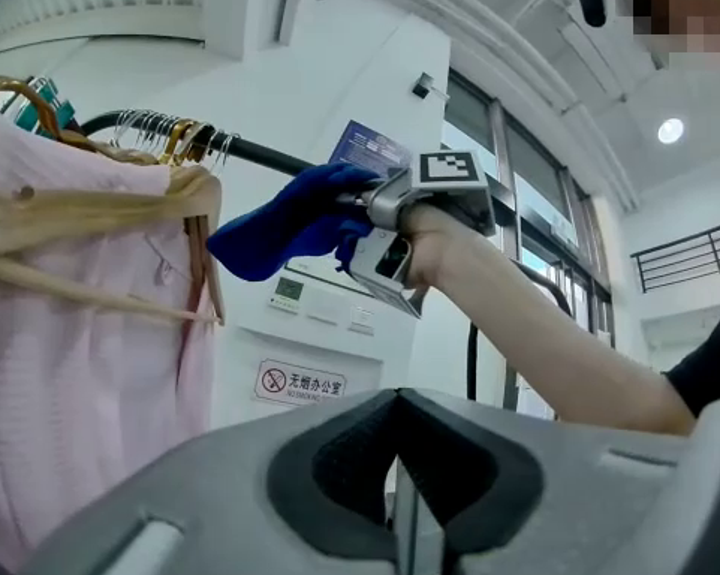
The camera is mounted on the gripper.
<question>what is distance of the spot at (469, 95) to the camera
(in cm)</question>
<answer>205.4</answer>
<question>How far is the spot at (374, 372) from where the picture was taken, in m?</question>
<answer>0.669</answer>
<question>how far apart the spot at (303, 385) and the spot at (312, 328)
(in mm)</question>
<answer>167</answer>
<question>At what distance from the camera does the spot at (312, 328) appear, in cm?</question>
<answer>61.7</answer>
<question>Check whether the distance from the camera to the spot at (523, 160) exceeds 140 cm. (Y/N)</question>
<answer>Y</answer>
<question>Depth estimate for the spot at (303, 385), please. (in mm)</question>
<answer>616</answer>
